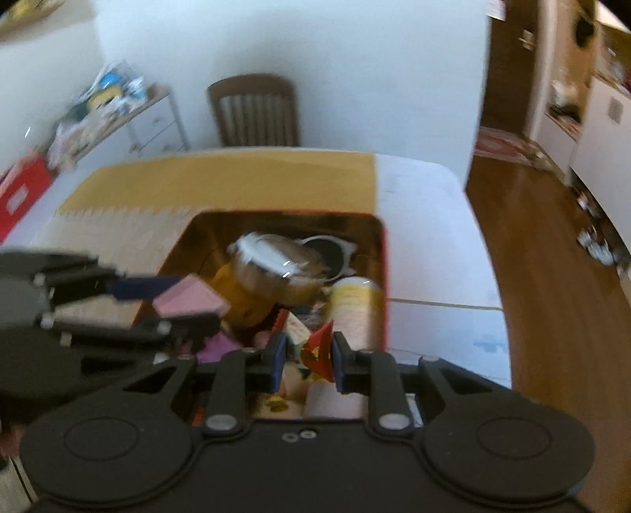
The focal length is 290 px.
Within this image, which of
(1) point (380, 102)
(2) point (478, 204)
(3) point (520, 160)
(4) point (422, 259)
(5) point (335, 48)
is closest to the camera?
(4) point (422, 259)

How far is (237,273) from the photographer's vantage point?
0.213 meters

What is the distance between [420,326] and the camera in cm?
24.3

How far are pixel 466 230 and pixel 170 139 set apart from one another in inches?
48.79

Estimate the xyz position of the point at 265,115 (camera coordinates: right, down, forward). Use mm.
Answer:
(-174, -606, 1027)

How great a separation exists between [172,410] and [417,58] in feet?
3.742

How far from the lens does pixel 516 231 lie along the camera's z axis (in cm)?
133.2

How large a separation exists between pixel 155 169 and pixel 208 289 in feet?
1.421

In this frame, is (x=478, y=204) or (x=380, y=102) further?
(x=478, y=204)

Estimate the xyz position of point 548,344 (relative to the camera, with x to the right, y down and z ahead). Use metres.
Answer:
(1.005, 0.313, 0.900)

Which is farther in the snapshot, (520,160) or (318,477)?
(520,160)

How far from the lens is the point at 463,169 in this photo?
3.547 feet

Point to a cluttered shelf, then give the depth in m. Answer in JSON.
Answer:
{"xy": [114, 110], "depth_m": 0.841}

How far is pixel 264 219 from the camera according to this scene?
0.873ft

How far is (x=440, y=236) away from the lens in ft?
1.026

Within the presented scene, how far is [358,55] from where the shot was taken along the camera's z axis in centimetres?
82.2

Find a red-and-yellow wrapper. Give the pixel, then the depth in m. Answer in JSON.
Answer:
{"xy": [319, 351], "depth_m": 0.134}

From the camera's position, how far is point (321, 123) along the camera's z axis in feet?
3.504

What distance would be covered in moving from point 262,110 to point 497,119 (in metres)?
2.326
